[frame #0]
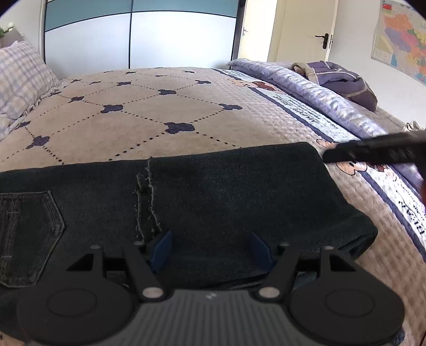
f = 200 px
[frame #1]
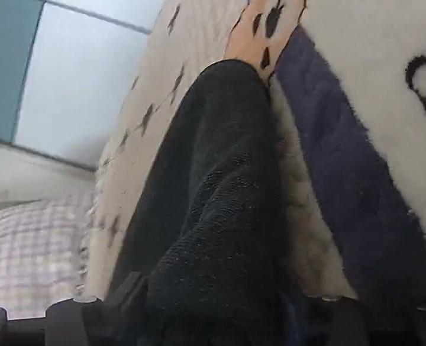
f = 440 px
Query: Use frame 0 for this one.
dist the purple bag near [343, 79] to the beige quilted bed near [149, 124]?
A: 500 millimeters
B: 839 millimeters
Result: B
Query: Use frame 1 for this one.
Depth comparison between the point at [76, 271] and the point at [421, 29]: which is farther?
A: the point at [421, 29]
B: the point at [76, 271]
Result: B
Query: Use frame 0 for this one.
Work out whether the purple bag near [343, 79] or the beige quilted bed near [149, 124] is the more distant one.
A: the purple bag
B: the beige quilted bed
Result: A
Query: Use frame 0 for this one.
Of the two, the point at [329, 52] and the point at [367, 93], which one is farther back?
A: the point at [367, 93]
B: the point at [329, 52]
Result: B
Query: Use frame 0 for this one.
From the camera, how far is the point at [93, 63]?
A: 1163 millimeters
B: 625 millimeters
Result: A
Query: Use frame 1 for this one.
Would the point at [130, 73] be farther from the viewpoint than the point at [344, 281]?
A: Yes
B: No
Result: A
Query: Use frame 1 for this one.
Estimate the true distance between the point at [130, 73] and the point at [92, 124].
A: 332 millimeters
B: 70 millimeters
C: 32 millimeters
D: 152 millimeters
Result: A
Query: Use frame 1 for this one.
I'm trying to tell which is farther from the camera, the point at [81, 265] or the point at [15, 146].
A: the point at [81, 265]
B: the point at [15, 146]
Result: B
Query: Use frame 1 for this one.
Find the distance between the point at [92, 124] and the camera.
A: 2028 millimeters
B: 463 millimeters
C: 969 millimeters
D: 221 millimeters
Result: A
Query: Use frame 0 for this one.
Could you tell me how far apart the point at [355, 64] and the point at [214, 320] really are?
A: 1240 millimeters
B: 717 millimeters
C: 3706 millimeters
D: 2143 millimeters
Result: D
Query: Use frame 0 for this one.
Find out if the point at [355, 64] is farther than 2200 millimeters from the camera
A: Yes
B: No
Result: B
